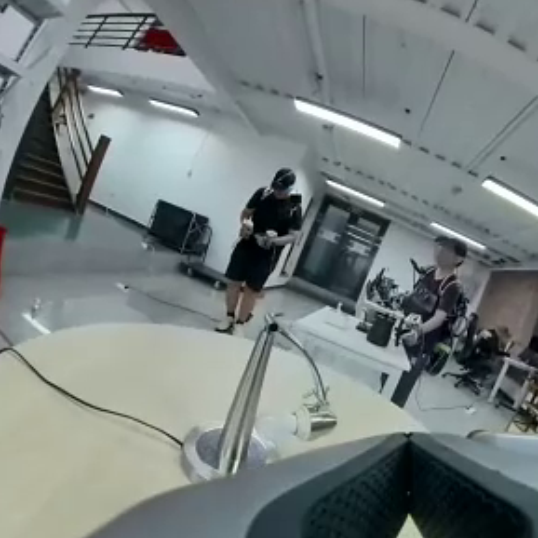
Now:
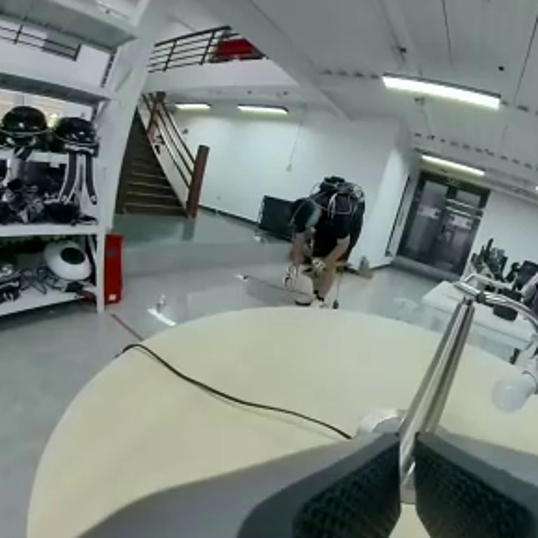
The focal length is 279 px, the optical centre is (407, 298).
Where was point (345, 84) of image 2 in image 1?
[260, 99]
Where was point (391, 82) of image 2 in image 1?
[302, 106]
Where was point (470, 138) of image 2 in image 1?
[373, 170]
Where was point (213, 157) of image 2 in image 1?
[113, 150]
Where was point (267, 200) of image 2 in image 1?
[161, 204]
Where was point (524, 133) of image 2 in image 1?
[422, 172]
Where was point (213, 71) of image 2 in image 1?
[133, 58]
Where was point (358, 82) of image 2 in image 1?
[273, 99]
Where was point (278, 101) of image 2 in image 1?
[191, 102]
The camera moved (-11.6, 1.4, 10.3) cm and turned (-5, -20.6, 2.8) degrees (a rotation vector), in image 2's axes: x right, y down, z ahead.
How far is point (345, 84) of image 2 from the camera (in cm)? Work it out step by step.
Match in image 1: (260, 99)
Lens distortion: too large to triangulate
Depth ≈ 339.2 cm
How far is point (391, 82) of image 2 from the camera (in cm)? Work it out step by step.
Match in image 1: (302, 106)
Lens distortion: too large to triangulate
Depth ≈ 252.0 cm
